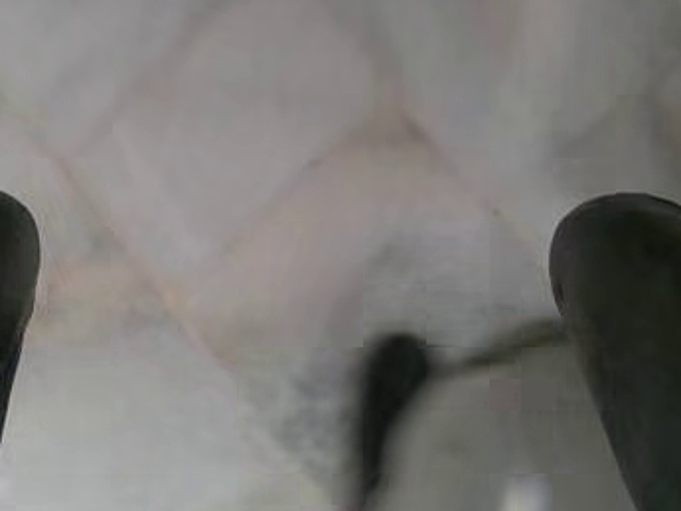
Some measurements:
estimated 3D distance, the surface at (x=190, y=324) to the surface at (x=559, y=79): 34.6 centimetres.
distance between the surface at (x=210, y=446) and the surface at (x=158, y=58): 30.5 centimetres.
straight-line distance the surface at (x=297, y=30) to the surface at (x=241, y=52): 4.7 centimetres.
